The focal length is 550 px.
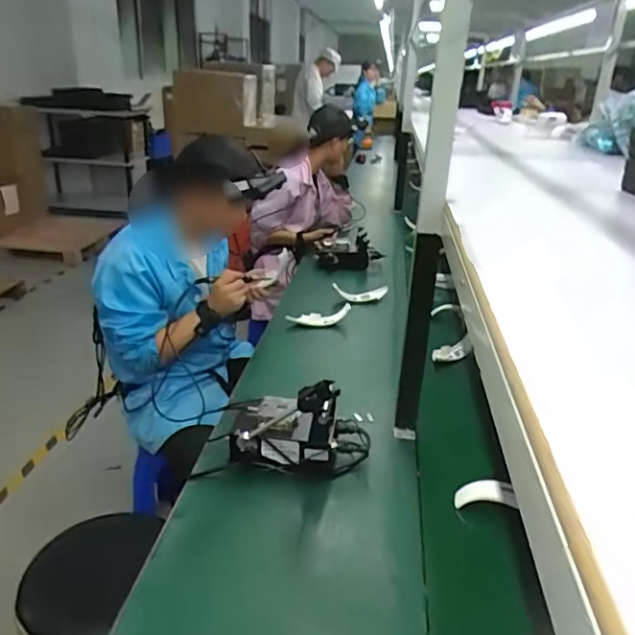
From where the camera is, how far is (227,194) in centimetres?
132.0

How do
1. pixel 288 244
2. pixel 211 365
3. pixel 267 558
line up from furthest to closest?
pixel 288 244
pixel 211 365
pixel 267 558

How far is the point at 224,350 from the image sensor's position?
159.0 cm

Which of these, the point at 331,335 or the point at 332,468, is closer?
the point at 332,468

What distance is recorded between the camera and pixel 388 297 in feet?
5.743

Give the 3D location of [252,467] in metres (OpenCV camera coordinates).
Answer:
(-0.111, 0.256, 0.948)

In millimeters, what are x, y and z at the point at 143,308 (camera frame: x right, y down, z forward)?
(-427, -22, 1361)

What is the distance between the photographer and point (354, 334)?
1.518 metres

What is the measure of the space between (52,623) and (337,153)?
2.013 metres

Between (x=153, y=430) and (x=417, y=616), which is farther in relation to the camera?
(x=153, y=430)

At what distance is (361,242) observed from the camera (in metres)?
2.070

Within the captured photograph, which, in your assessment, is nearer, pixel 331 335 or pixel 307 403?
pixel 307 403

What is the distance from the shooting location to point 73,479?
2.099 meters

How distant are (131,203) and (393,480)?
110.0 centimetres

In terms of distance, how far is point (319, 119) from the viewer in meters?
2.468

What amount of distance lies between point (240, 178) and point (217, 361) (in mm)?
494

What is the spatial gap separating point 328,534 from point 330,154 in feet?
6.315

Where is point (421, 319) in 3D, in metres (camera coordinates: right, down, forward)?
(0.200, 0.005, 1.065)

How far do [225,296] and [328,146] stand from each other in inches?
49.47

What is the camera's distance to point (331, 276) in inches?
80.68

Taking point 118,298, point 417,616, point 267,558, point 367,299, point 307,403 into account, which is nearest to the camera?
point 417,616

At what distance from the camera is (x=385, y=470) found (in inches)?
39.56

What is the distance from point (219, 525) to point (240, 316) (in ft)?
2.481
